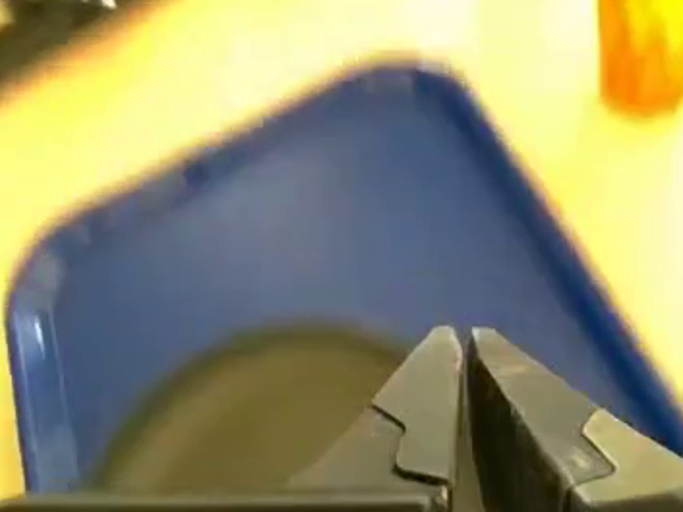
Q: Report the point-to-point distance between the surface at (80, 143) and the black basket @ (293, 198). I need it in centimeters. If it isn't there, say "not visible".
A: not visible
